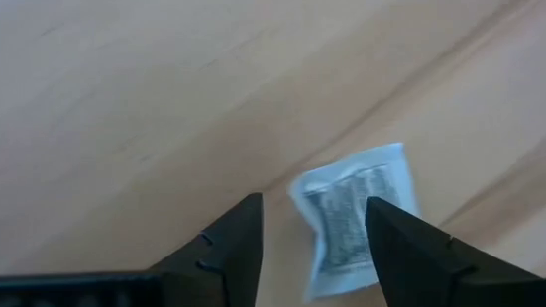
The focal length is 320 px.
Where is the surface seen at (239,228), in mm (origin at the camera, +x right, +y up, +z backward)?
(-8, -18, -80)

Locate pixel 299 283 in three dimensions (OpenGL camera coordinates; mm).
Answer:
(10, -50, -123)

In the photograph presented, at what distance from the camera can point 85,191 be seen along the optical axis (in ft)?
0.386

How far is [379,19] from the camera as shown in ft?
0.410

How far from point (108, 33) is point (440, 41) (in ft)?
0.420

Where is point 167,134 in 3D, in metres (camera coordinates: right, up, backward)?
(-0.038, 0.007, -0.119)

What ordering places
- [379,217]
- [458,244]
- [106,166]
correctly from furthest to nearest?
1. [106,166]
2. [379,217]
3. [458,244]

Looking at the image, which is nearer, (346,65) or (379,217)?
(379,217)

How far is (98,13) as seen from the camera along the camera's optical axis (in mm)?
117

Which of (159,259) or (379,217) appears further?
(159,259)

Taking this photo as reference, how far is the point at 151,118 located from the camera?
119 millimetres

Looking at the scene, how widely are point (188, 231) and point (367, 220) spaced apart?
0.064m

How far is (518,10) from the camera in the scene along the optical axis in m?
0.130

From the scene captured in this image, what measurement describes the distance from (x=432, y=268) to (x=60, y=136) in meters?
0.124

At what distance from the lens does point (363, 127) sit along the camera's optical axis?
0.125 m

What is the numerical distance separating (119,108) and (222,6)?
0.175 ft

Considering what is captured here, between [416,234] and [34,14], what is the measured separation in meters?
0.143

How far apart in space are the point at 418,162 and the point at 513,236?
2.11 inches

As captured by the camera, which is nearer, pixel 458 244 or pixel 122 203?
pixel 458 244

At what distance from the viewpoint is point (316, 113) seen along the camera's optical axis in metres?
0.123

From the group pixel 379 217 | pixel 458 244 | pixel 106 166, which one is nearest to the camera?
pixel 458 244

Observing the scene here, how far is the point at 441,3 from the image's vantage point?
0.417 feet

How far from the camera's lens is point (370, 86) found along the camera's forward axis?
0.410 feet
